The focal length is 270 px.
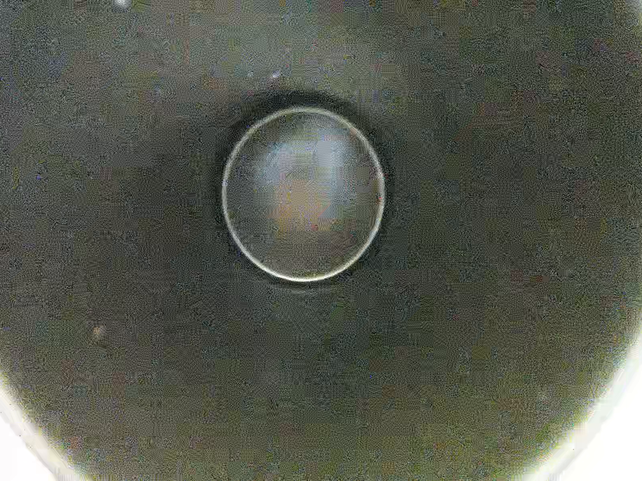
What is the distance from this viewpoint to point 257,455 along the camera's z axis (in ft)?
0.159

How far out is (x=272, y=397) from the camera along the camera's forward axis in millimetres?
58

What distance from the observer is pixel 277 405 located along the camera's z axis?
5.8 cm

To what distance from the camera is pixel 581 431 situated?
3.8cm

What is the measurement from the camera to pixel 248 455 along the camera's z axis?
0.156 ft

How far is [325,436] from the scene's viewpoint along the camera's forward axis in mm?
67

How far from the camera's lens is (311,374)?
65 mm

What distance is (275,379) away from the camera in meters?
0.062

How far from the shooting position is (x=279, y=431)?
0.068 metres
